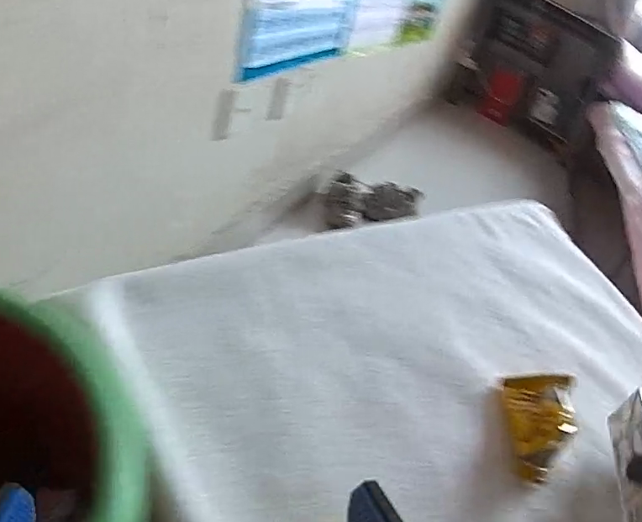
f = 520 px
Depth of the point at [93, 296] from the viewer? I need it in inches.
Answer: 11.0 inches.
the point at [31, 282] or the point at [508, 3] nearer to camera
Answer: The point at [31, 282].
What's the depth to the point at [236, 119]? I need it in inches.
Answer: 32.7 inches.
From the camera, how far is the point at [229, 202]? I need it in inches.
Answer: 37.8 inches.
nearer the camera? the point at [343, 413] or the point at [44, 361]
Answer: The point at [44, 361].
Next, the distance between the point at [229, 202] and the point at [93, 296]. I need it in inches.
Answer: 27.4 inches.
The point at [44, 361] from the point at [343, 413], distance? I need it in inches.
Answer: 6.5 inches.
